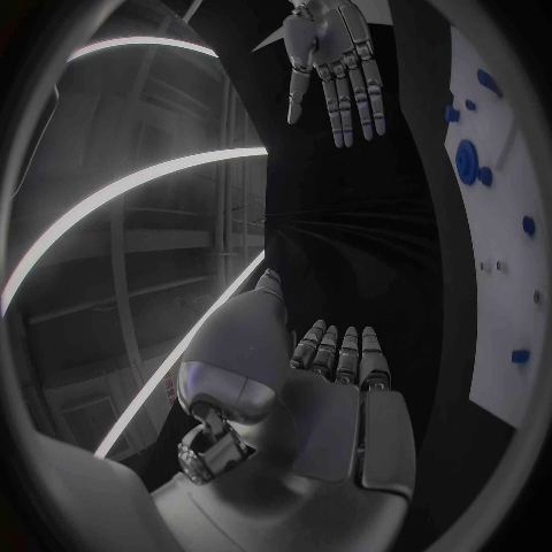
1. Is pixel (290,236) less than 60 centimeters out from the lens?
nope
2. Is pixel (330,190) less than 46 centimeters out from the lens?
nope
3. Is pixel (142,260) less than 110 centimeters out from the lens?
nope
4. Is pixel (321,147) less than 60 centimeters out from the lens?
nope
